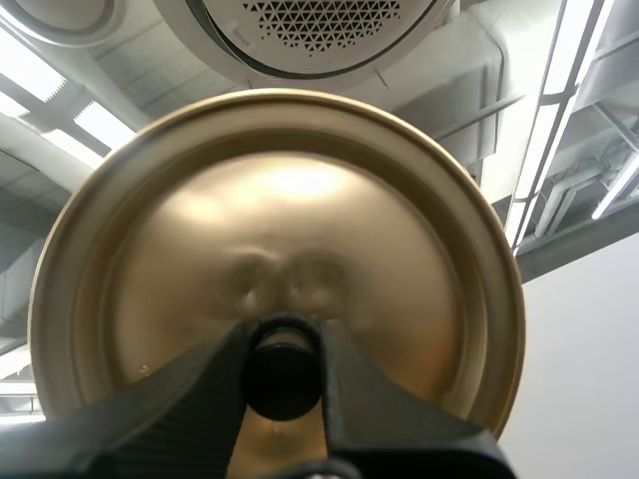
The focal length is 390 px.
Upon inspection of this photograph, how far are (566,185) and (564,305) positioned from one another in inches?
200.47

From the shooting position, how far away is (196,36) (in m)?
1.200

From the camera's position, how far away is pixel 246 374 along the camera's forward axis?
0.380 ft

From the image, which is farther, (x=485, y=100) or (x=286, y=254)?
(x=485, y=100)

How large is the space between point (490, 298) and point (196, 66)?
2.297m

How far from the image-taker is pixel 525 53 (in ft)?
7.453

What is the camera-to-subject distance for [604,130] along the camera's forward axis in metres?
4.364

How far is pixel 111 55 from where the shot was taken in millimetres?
1894

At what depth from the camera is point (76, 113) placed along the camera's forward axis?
4.310 feet

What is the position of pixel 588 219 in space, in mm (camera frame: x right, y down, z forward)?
(3766, -283, 5532)

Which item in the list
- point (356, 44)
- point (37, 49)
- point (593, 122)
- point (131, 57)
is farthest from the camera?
point (593, 122)

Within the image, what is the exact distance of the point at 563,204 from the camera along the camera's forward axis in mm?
5160

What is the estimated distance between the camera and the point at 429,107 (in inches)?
92.20

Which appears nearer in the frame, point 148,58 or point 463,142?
point 148,58

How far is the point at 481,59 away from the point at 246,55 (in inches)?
60.25

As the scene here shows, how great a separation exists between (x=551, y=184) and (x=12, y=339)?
5738 mm

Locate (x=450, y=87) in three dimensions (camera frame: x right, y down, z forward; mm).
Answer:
(733, -896, 2283)
